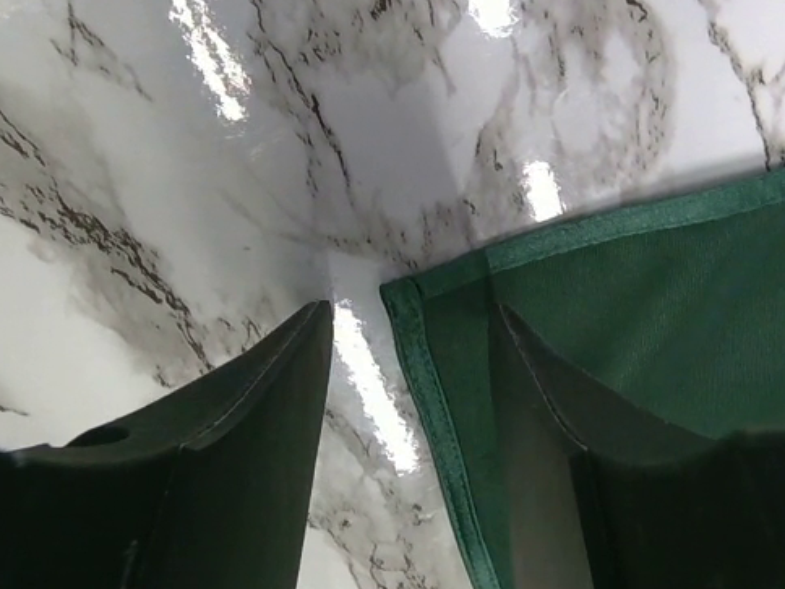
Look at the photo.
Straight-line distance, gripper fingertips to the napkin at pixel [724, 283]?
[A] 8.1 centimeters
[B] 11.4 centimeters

A

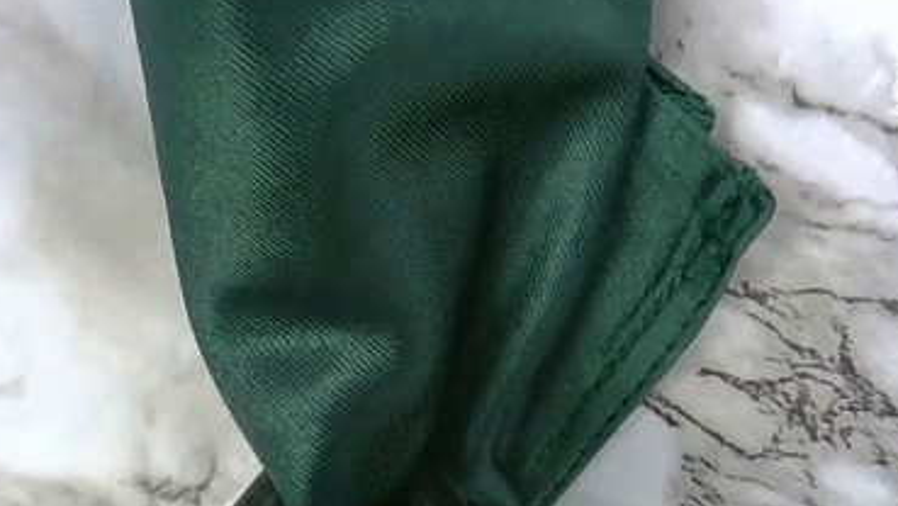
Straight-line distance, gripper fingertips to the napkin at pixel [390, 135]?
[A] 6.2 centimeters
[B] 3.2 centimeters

A

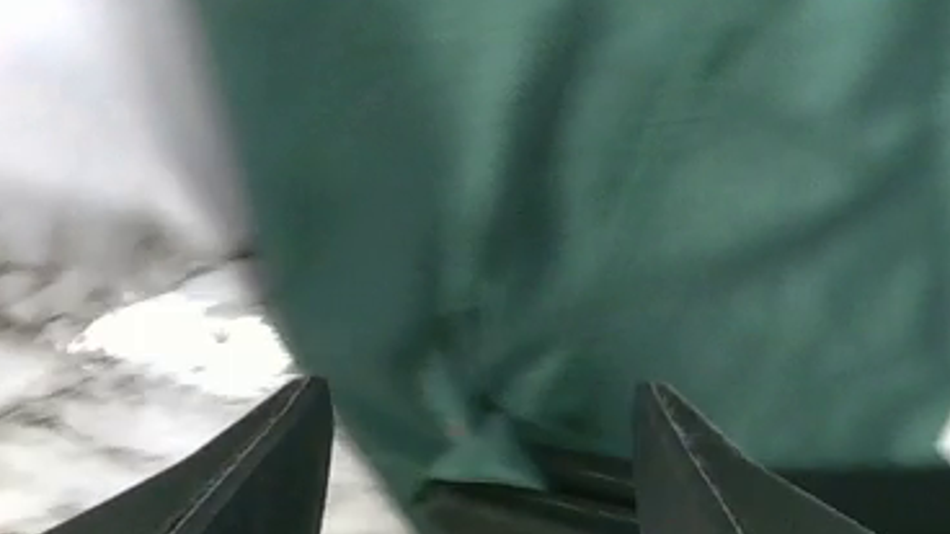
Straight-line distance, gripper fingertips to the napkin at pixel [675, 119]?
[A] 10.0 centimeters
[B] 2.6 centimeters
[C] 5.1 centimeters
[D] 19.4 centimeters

A

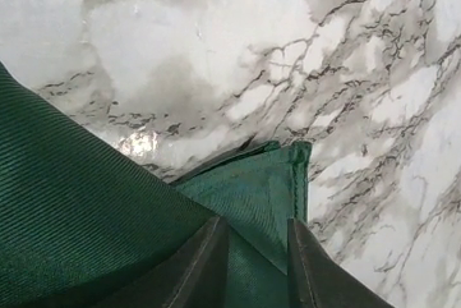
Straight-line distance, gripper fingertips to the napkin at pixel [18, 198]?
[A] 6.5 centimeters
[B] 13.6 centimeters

A

